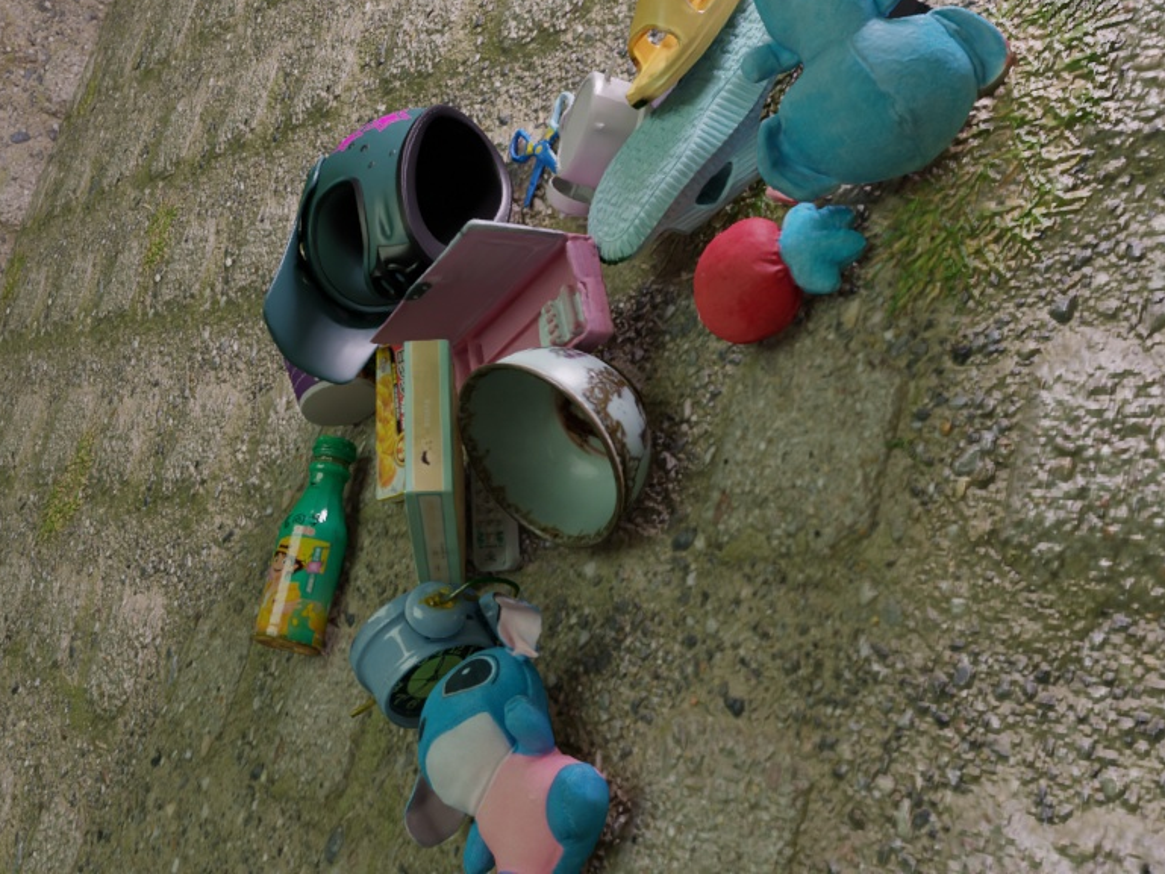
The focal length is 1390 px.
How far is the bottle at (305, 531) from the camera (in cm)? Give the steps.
Opposite edges: (338, 435), (286, 649)
True size parallel to the image plane: about 21.6 cm
Apparent size = sqrt((338 - 286)^2 + (649 - 435)^2) = 220 px
Distance = focal length * true size / apparent size = 1390 * 21.6 / 220 = 136.5 cm
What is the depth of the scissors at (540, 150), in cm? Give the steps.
Opposite edges: (558, 95), (530, 207)
True size parallel to the image plane: about 11.3 cm
Apparent size = sqrt((558 - 530)^2 + (207 - 95)^2) = 115 px
Distance = focal length * true size / apparent size = 1390 * 11.3 / 115 = 136.6 cm
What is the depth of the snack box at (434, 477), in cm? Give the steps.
Opposite edges: (426, 342), (441, 581)
True size parallel to the image plane: about 19.8 cm
Apparent size = sqrt((441 - 426)^2 + (581 - 342)^2) = 239 px
Distance = focal length * true size / apparent size = 1390 * 19.8 / 239 = 115.2 cm
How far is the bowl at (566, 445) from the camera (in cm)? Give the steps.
Opposite edges: (559, 346), (559, 544)
True size parallel to the image plane: about 15.1 cm
Apparent size = 544 - 346 = 198 px
Distance = focal length * true size / apparent size = 1390 * 15.1 / 198 = 106.0 cm
